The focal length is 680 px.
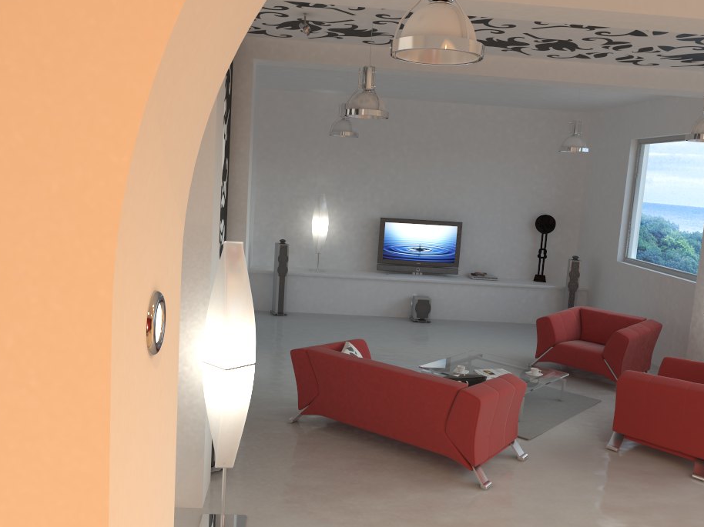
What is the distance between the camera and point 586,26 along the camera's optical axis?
548cm

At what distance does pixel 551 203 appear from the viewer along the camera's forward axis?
11593 mm

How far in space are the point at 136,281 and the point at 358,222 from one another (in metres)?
10.5

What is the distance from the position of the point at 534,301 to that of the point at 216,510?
786 cm

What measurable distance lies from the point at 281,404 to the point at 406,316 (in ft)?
15.8

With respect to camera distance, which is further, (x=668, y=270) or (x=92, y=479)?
(x=668, y=270)

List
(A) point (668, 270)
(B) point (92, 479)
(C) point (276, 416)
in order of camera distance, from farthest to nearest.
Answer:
(A) point (668, 270) > (C) point (276, 416) > (B) point (92, 479)

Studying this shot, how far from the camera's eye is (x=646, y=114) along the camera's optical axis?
9621 millimetres

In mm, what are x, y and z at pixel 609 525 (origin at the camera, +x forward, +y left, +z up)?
(4559, -1722, -1757)

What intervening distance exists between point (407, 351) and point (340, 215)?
3.27 meters

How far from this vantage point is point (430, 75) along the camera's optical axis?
7147 millimetres

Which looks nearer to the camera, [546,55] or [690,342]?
[546,55]

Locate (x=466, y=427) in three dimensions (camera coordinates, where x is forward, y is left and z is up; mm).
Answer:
(4963, -832, -1195)

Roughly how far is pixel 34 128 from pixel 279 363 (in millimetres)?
7251

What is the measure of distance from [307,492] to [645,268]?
262 inches

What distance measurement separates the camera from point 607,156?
35.4 ft

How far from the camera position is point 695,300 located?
7840 millimetres

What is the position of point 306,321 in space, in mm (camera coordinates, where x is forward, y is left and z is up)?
(10245, 678, -880)

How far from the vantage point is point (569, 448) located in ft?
19.3

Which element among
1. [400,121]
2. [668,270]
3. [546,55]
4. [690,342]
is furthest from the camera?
[400,121]

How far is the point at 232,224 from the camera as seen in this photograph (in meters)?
6.98

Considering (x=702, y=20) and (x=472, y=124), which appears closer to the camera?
(x=702, y=20)

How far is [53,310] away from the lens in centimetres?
83
